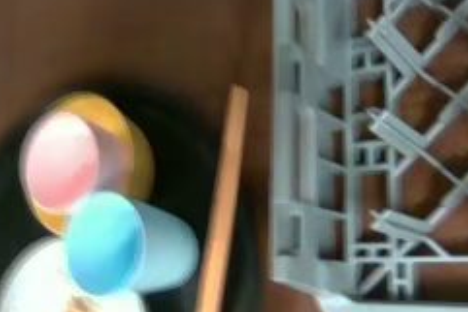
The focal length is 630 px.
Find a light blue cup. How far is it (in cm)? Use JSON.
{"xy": [133, 249], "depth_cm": 48.0}
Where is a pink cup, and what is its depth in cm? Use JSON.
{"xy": [72, 163], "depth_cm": 52.0}
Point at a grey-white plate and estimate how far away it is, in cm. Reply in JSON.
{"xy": [37, 289], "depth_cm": 58.3}
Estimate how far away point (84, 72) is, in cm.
60.3
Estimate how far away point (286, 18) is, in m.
0.363
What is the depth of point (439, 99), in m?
0.395
